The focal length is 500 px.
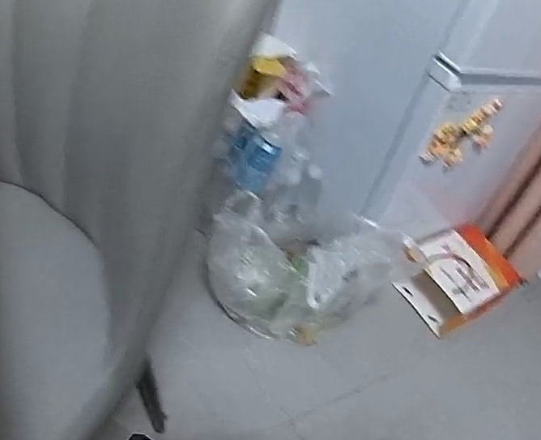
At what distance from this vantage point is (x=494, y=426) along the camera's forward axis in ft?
3.090

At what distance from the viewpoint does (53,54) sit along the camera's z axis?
479mm

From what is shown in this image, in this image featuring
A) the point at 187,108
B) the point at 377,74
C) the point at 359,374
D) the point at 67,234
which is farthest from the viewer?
the point at 359,374

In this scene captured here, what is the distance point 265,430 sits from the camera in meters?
0.861

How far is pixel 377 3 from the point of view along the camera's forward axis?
33.77 inches

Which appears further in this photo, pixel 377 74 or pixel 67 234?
pixel 377 74

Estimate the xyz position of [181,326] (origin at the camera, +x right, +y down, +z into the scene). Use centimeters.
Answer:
(-18.2, 21.0, 98.2)

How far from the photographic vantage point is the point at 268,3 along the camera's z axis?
29.8 centimetres

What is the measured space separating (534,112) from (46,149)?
3.138 ft

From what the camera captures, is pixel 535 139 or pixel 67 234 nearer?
pixel 67 234

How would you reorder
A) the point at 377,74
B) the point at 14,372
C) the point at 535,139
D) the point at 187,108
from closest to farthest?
the point at 187,108, the point at 14,372, the point at 377,74, the point at 535,139

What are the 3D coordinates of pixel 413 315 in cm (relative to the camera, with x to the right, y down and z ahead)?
(33.5, 22.2, 112.1)

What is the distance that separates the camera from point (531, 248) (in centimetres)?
115.9

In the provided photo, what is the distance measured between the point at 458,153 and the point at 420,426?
0.562m

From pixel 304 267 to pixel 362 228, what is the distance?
129 millimetres

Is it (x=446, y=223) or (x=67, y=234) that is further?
(x=446, y=223)

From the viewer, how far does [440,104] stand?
0.801 meters

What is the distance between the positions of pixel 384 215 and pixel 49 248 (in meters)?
0.661

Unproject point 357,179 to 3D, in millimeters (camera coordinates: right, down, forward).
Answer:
(177, -85, 1017)

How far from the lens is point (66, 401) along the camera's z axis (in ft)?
1.335

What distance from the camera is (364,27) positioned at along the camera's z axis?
35.62 inches

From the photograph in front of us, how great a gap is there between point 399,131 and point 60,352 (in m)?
0.694

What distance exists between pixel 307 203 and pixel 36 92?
688mm
